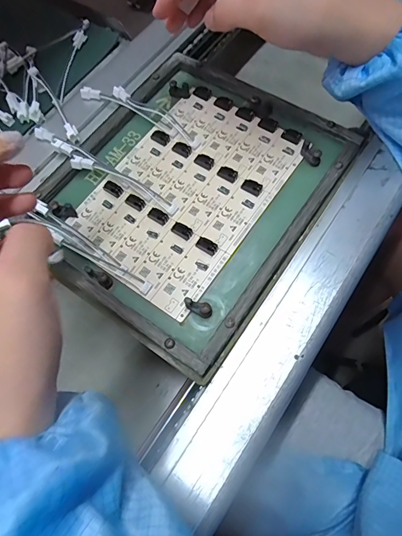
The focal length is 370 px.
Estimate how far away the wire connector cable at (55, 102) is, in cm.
34.4
